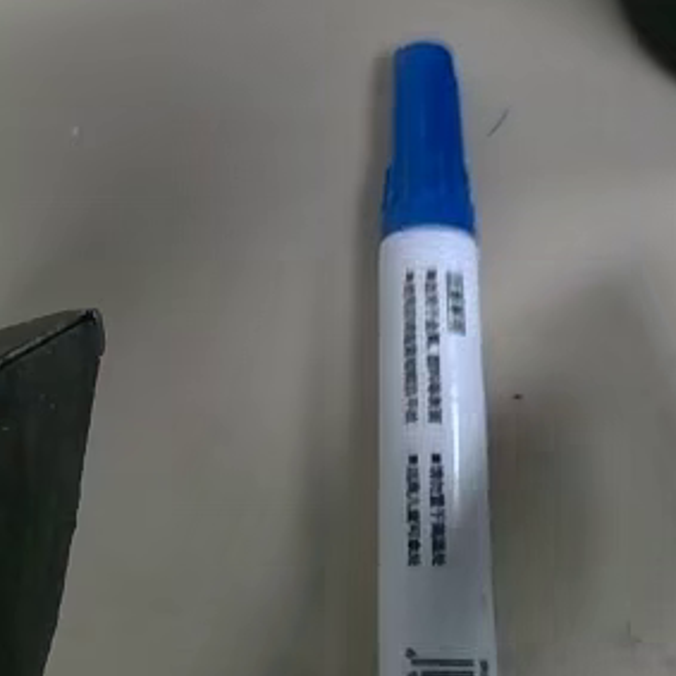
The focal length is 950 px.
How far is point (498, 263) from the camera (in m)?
0.13
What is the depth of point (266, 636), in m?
0.11
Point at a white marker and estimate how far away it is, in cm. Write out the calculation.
Position in the image: (426, 440)
Edges: (378, 414), (486, 414)
Size in pixels = 486 - 378 = 108 px
Real size ≈ 1.2 cm
Distance = focal length * real size / size in pixels = 950 * 1.2 / 108 = 10.6 cm
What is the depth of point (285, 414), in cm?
12.5
